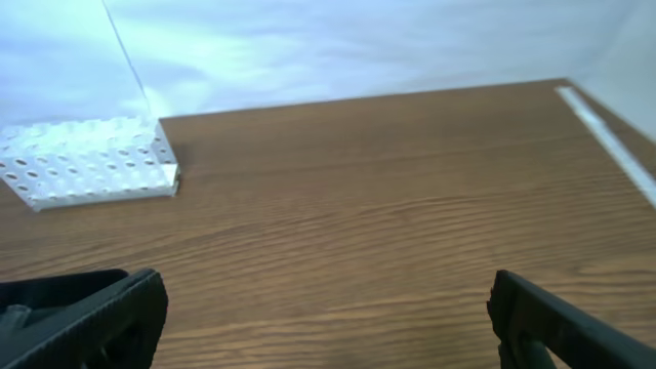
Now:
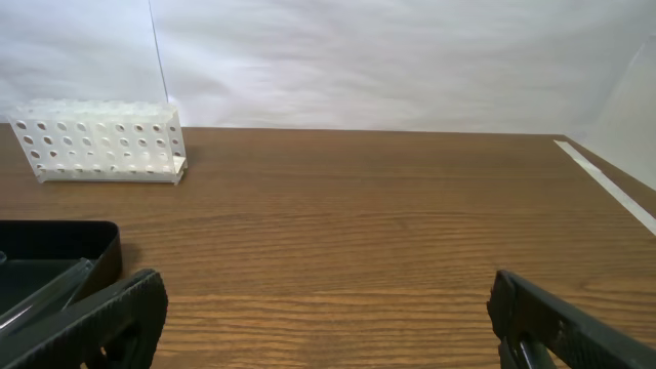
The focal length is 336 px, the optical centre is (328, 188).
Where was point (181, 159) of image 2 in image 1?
[173, 167]
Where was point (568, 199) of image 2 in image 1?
[567, 165]
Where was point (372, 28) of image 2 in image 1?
out of view
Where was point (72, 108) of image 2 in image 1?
[47, 136]
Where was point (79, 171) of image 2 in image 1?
[72, 197]
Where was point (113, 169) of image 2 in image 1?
[106, 191]
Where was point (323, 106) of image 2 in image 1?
[310, 79]
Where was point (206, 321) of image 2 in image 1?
[231, 353]
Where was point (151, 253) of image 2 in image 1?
[165, 284]
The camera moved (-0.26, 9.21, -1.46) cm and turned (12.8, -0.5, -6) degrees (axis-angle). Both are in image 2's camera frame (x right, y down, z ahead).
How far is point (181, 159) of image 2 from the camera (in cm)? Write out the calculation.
Same point in image 1: (173, 167)
Lens distortion: small
With the camera's turn undone = (173, 167) rotated by (-12.8, 0.5, 6) degrees = (175, 226)
Shift in y = 226 - 159 = 67 px
Pixels from centre = 226 - 188 = 38 px
Depth = (focal length * move down - pixels from centre * move ahead) / shift = (336 * 9.21 - 38 * (-1.46)) / 67 = (3094.56 - (-55.48)) / 67 = 3150.04 / 67 = 47.0 cm
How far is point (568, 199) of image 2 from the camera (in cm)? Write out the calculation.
Same point in image 1: (567, 165)
Lens distortion: small
With the camera's turn undone = (567, 165) rotated by (-12.8, 0.5, 6) degrees = (573, 267)
Shift in y = 267 - 199 = 68 px
Pixels from centre = 267 - 188 = 79 px
Depth = (focal length * move down - pixels from centre * move ahead) / shift = (336 * 9.21 - 79 * (-1.46)) / 68 = (3094.56 - (-115.34)) / 68 = 3209.9 / 68 = 47.2 cm
